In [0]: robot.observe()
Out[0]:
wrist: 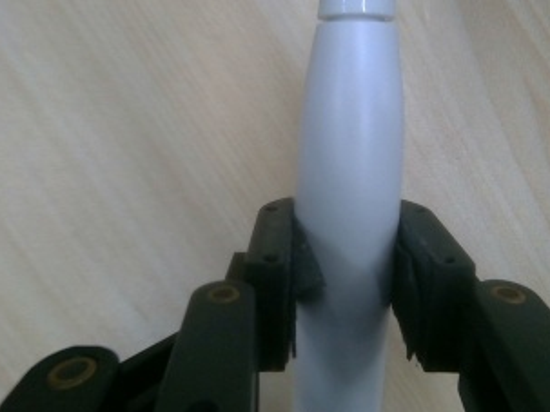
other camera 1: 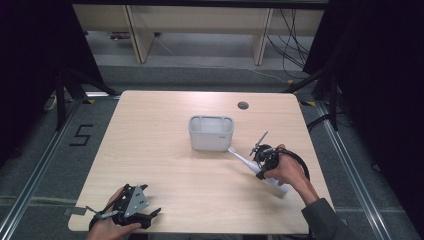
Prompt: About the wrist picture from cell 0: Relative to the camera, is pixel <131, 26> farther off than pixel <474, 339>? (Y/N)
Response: Y

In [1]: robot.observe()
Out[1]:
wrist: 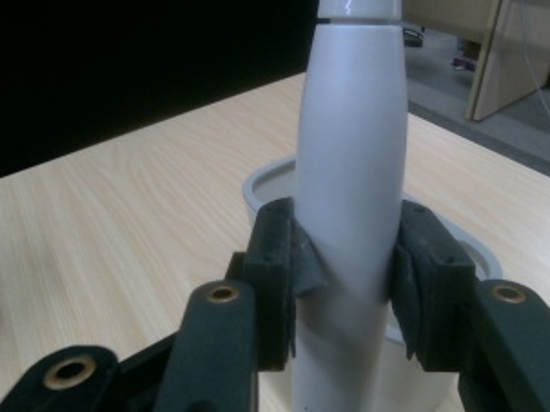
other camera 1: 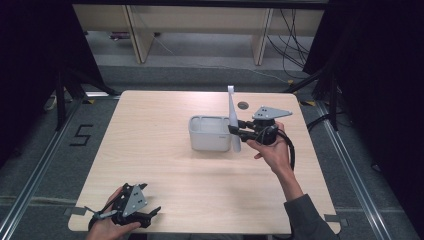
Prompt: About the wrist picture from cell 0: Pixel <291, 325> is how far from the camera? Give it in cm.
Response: about 7.8 cm

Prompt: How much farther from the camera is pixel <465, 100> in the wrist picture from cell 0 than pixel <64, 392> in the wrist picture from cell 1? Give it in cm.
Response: 7.9 cm

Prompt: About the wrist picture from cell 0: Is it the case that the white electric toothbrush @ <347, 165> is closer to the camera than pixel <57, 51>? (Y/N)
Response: Y

